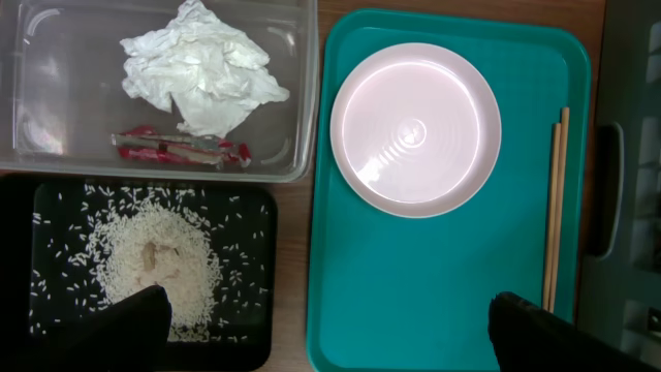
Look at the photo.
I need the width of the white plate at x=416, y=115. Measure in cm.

18.7 centimetres or so.

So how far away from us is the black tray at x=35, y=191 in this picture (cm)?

Estimated at 34.8 centimetres.

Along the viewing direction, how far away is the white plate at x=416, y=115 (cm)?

Approximately 37.7 centimetres.

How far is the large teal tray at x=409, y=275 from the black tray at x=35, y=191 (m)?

Roughly 0.412 metres in a straight line.

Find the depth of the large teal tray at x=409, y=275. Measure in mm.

About 382 millimetres.

